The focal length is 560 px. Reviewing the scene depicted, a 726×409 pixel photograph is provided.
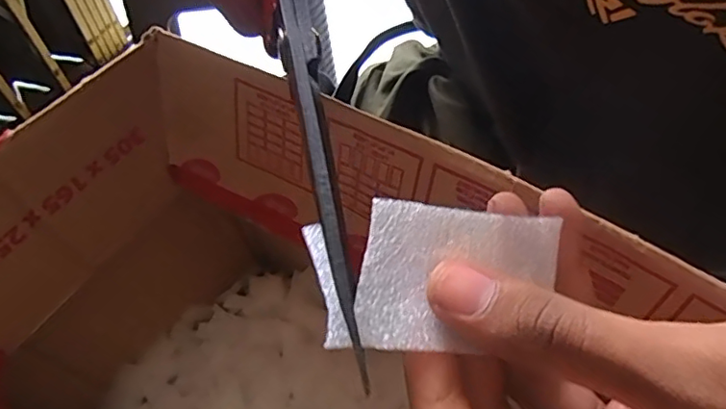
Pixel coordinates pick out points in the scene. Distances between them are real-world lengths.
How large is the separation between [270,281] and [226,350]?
54mm

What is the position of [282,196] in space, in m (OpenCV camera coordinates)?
(-0.036, -0.003, 0.249)

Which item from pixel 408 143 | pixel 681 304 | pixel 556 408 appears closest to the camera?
pixel 556 408

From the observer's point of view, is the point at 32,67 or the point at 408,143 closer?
the point at 408,143

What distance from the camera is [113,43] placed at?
3.997ft

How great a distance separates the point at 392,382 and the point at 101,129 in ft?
0.722

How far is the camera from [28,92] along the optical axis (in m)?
1.235

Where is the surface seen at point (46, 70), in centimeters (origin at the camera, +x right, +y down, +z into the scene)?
(-66.7, -28.2, 117.6)

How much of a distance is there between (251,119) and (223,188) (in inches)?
1.94

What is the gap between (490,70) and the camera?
30.2 cm

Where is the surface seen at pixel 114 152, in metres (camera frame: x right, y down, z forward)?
(-0.110, -0.023, 0.248)

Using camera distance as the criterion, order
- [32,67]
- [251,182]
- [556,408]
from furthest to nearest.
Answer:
[32,67]
[251,182]
[556,408]

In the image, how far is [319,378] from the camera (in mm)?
350

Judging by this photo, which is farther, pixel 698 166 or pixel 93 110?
pixel 698 166

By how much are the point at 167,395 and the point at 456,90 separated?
264 mm

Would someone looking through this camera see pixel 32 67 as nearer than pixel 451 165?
No

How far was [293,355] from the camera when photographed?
1.180 ft

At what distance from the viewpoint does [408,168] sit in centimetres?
20.3

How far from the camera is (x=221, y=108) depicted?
0.238 metres

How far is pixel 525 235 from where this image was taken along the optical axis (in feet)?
0.481

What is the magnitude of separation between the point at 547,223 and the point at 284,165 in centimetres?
12.5

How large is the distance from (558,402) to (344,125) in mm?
115

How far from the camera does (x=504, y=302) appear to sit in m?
0.130
